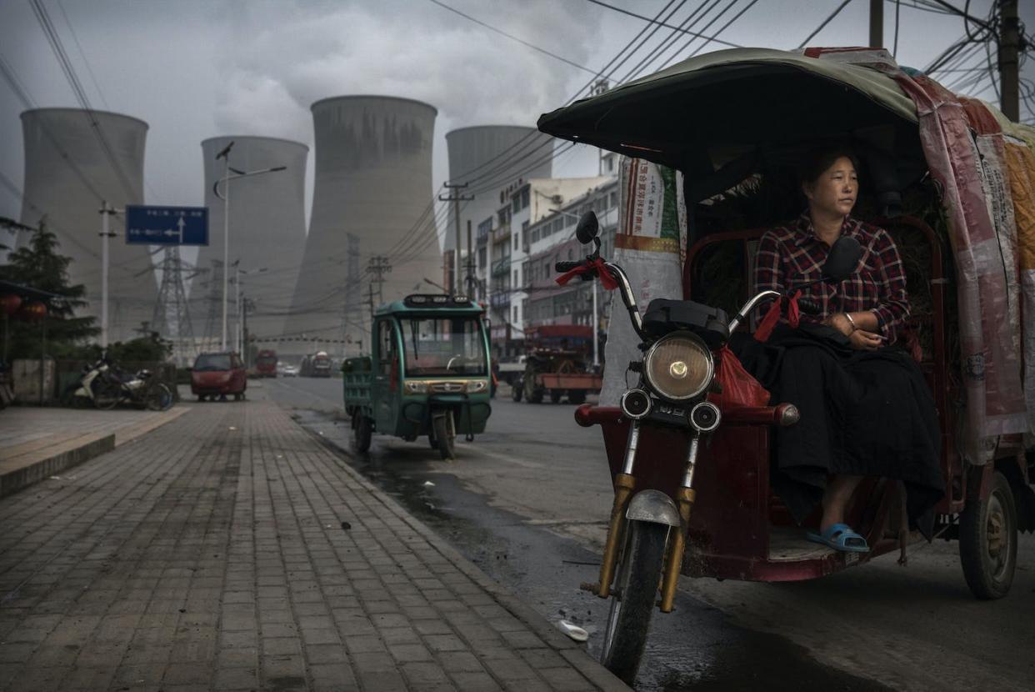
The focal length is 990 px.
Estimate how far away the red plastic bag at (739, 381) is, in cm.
346.3
